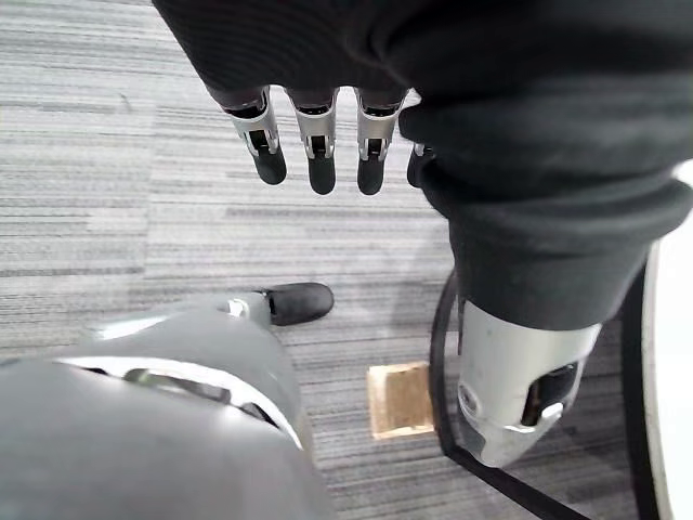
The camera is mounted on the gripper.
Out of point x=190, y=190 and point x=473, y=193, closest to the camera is point x=473, y=193.
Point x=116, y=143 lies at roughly 54.9 centimetres from the camera.
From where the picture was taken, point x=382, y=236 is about 60.0 centimetres away.
